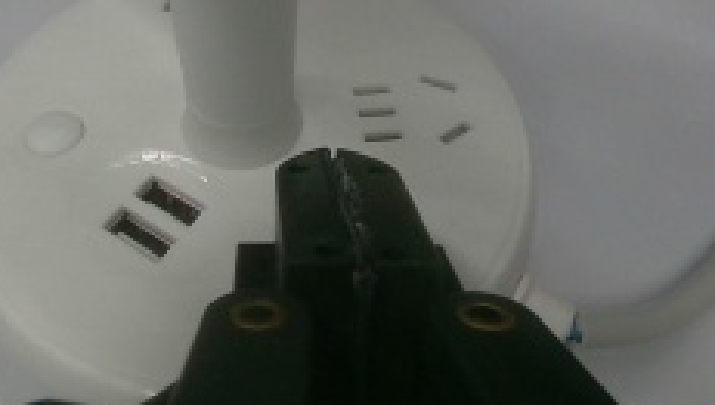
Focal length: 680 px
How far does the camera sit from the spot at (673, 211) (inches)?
6.7 inches.
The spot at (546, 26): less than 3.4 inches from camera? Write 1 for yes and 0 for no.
0
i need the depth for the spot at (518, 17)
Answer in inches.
8.2 inches.
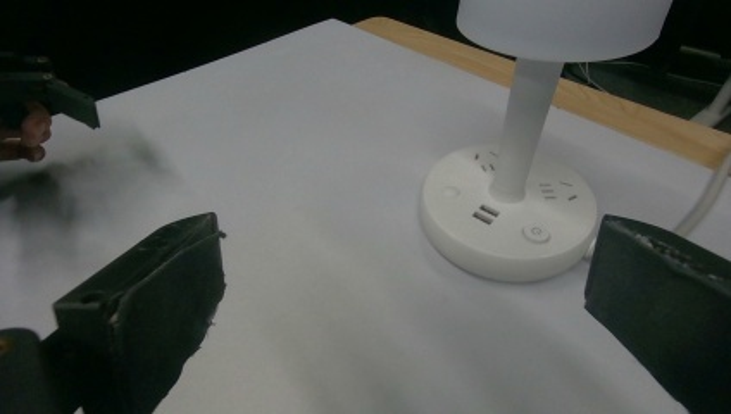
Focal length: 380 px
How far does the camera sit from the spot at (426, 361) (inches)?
8.3 inches.
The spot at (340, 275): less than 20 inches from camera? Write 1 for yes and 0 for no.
1
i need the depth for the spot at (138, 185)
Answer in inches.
13.5 inches.
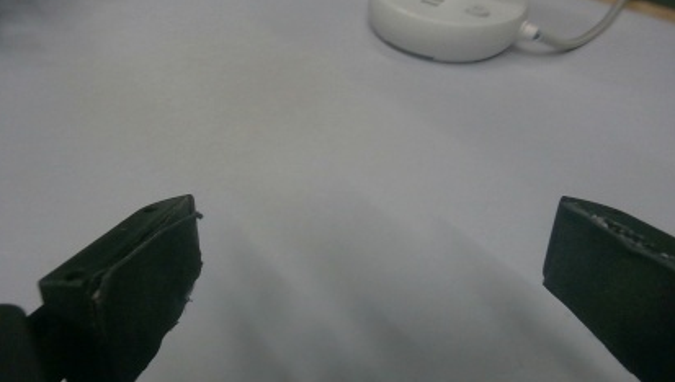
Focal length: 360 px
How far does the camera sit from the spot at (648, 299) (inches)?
2.5 inches.
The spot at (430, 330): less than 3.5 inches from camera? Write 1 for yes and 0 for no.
0
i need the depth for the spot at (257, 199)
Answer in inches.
6.7 inches.
